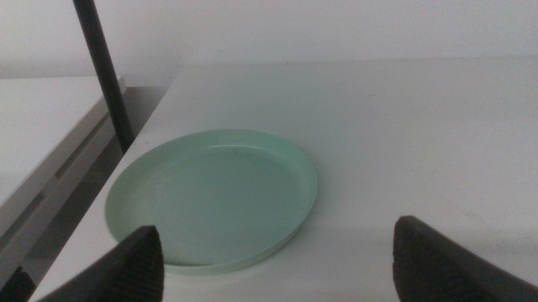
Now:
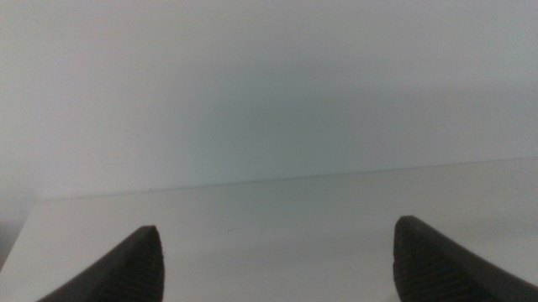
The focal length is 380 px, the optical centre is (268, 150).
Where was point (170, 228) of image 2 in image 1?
[306, 93]
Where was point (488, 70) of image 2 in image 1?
out of view
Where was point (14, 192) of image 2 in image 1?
[163, 58]
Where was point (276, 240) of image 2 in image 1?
[427, 108]
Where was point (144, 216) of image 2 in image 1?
[279, 84]
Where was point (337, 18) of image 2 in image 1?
out of view
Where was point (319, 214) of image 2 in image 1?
[483, 90]
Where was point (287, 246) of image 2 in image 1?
[442, 113]
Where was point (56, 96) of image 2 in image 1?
out of view
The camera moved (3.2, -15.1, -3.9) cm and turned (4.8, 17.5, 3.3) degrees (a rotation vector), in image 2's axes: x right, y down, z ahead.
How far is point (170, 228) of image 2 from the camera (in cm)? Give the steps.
Same point in image 1: (306, 93)
Lens distortion: small
Corrected for the turn = (306, 93) rotated by (-4.8, -17.5, -3.3) degrees = (186, 126)
Disparity in y = 126 - 228 = -102 px
Pixels from centre = 126 - 150 = -24 px
Depth = (focal length × move down - pixels from centre × move ahead) / disparity = (380 × (-15.1) - (-24) × (-3.9)) / (-102) = (-5738 - 93.6) / (-102) = -5831.6 / (-102) = 57.2 cm
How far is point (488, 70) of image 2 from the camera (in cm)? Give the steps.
Same point in image 1: out of view, so can't triangulate
Depth ≈ 68.6 cm
